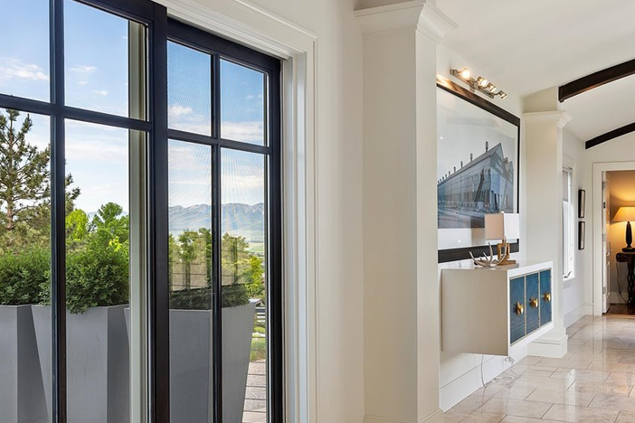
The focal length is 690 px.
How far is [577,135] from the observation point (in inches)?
351

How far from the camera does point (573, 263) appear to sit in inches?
339

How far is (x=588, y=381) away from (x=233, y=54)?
4.10 meters

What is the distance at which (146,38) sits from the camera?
7.79 feet

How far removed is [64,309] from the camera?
2.06 meters

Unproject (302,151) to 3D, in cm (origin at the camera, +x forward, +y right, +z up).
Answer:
(308, -7, 27)

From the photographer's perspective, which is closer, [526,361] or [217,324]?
[217,324]

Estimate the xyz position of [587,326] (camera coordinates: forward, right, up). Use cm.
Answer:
(831, 335, -143)

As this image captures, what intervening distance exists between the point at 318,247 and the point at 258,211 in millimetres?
353

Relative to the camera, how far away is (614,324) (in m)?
8.50

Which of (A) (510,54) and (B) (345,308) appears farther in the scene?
(A) (510,54)

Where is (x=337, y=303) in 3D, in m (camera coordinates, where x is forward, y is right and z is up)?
(3.33, 0.10, -0.45)

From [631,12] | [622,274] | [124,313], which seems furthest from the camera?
[622,274]

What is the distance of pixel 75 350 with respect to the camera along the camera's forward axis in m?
2.11

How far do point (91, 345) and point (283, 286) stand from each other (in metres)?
1.09

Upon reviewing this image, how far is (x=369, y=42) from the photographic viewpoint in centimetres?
358

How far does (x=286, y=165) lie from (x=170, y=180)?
0.71m

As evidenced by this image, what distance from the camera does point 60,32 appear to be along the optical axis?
6.79 ft

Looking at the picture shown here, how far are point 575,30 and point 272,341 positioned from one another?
3390 mm

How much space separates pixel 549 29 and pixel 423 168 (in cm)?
202

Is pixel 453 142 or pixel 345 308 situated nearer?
pixel 345 308

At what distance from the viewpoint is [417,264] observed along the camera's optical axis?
343 cm

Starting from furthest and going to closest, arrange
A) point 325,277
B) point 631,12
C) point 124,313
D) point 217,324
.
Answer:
point 631,12 → point 325,277 → point 217,324 → point 124,313
